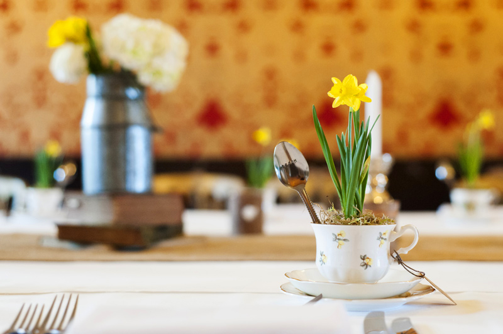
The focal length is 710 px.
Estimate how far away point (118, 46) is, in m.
1.251
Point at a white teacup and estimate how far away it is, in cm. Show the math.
Location: (356, 251)
Edges: (316, 256), (417, 242)
Span in pixels = √((417 - 316)² + (256 - 242)²) = 102 px
Actual span ≈ 11.0 cm
Distance = focal length × actual span / span in pixels = 710 × 11.0 / 102 = 76.6 cm
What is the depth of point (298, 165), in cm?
84.3
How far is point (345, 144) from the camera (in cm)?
79.4
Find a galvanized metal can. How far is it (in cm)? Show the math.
Location: (116, 136)
Edges: (113, 73), (118, 191)
Span in pixels = √((118 - 113)² + (191 - 73)²) = 118 px
Actual span ≈ 21.1 cm
Distance = focal length × actual span / span in pixels = 710 × 21.1 / 118 = 127.0 cm
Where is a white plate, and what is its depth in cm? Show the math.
Location: (371, 302)
Edges: (281, 290), (434, 291)
Span in pixels = √((434 - 281)² + (291 - 290)²) = 153 px
Actual span ≈ 15.0 cm
Distance = focal length × actual span / span in pixels = 710 × 15.0 / 153 = 69.6 cm
